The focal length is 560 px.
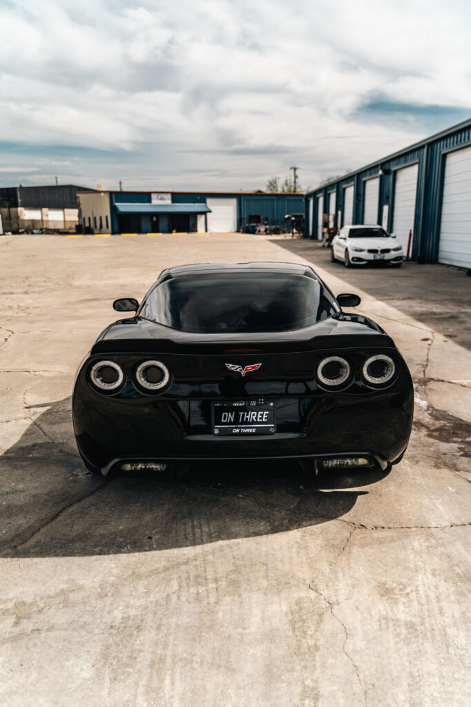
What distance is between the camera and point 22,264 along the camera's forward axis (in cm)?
2347

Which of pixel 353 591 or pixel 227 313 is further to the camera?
pixel 227 313

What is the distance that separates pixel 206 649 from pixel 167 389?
123cm

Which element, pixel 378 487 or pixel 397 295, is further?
pixel 397 295

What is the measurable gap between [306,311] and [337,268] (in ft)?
56.8

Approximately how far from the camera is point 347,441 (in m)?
2.92

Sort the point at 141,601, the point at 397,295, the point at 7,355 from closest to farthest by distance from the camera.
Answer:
the point at 141,601, the point at 7,355, the point at 397,295

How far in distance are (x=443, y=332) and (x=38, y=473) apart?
6758 mm

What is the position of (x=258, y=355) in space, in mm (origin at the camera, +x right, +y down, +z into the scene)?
(117, 12, 2830)

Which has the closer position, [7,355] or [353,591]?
[353,591]

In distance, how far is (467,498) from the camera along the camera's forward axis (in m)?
3.24

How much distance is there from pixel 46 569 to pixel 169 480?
1.06 m

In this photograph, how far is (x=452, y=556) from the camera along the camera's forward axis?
2652 mm

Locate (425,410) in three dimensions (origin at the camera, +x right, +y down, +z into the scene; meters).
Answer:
(1.63, 0.49, 4.80)

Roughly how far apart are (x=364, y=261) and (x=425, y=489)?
675 inches

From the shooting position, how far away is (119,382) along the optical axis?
9.61 ft

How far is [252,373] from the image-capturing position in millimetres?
2830

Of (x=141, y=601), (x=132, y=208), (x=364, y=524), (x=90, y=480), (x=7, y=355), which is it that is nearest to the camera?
(x=141, y=601)

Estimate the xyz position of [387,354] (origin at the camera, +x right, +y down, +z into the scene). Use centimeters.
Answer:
(80, 1, 297)

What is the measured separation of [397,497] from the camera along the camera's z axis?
3264mm

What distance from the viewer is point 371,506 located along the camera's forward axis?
3.16m

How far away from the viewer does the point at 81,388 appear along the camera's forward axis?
303cm

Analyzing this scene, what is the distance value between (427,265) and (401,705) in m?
20.6
